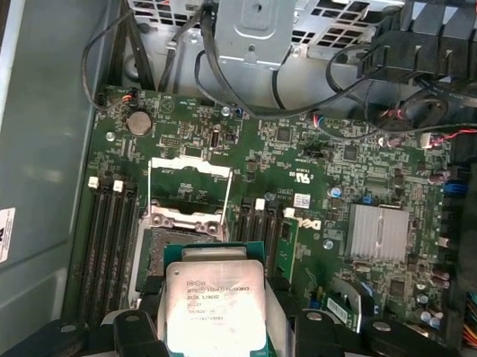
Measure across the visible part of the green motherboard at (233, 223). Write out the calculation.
Actual size: about 30.1 cm
Endpoints: (81, 201), (437, 253)
Apparent size = sqrt((437 - 81)^2 + (253 - 201)^2) = 360 px
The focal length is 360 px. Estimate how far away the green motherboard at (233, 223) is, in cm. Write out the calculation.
Depth = focal length * actual size / apparent size = 360 * 30.1 / 360 = 30.1 cm
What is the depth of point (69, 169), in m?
0.276
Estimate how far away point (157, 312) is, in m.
0.120
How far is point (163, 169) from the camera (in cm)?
30.3
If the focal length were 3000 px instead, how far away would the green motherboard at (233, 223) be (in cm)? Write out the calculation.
Depth = focal length * actual size / apparent size = 3000 * 30.1 / 360 = 250.8 cm
